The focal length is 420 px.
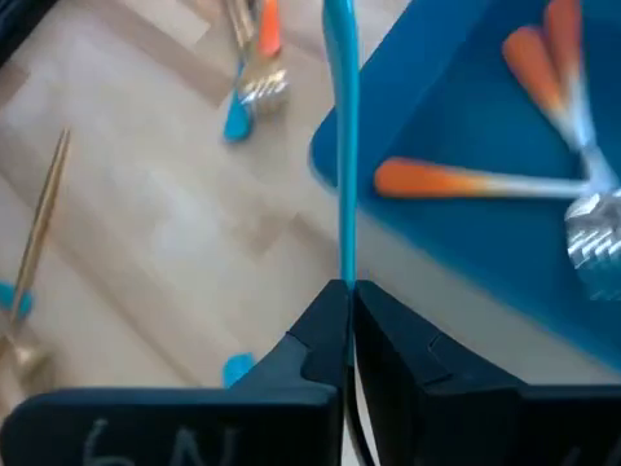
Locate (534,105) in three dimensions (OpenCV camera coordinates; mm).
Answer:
(126, -72, 232)

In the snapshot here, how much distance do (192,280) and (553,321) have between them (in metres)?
0.204

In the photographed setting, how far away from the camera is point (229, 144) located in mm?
282

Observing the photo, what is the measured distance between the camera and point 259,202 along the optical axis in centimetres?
26.6

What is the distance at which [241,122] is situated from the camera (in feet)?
0.912

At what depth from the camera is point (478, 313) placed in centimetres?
21.8

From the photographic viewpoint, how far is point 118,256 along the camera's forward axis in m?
0.286

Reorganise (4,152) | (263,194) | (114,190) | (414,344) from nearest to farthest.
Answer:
(414,344) → (263,194) → (114,190) → (4,152)

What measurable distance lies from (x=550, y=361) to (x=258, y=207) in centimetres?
18.1

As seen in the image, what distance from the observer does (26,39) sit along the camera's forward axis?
36.5 centimetres

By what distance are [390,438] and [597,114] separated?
8.93 inches

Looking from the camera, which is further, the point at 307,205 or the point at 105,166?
the point at 105,166

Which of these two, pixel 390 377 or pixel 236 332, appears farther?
pixel 236 332

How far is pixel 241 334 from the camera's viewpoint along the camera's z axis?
250mm

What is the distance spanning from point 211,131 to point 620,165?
0.797 ft

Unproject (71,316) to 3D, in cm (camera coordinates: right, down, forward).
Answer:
(-16.0, 5.6, 28.5)

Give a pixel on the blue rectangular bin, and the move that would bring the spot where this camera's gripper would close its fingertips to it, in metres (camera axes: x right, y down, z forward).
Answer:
[450, 271], offset (0.063, 0.002, 0.117)

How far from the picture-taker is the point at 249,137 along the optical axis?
0.279 meters
